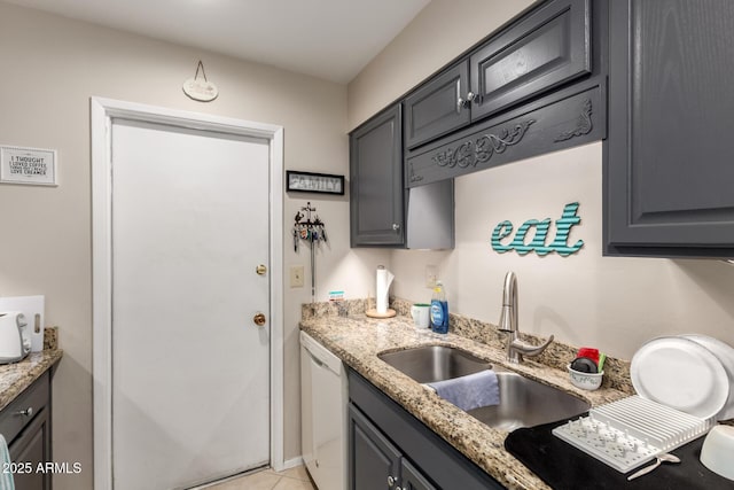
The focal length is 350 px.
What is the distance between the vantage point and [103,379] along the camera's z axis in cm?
171

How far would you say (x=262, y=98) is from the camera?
206 centimetres

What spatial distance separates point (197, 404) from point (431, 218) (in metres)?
1.64

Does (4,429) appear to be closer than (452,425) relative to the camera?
No

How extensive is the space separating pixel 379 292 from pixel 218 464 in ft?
4.40

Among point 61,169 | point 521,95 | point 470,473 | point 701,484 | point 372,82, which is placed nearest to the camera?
point 701,484

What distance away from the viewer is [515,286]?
139cm

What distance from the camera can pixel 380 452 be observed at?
1.27 m

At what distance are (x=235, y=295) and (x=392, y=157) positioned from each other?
1183mm

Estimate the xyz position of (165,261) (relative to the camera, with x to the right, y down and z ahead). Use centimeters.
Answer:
(-108, 9, 188)

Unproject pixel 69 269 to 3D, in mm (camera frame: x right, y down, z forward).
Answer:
(-1398, 113, 1648)

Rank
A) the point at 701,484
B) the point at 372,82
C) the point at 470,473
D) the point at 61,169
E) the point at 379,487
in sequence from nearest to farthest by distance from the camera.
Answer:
1. the point at 701,484
2. the point at 470,473
3. the point at 379,487
4. the point at 61,169
5. the point at 372,82

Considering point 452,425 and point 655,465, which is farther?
point 452,425

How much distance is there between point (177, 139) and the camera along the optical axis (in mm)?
1901

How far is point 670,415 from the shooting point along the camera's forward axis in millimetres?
880

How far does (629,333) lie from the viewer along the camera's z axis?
1119mm

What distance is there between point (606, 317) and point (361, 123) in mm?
1583

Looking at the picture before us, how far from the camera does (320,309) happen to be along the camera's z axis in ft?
7.18

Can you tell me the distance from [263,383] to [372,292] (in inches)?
34.4

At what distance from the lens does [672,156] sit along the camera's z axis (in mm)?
737

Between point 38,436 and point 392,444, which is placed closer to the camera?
point 392,444

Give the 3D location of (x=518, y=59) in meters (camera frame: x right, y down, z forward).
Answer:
(0.47, -0.58, 1.10)

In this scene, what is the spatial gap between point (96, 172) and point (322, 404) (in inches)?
61.9
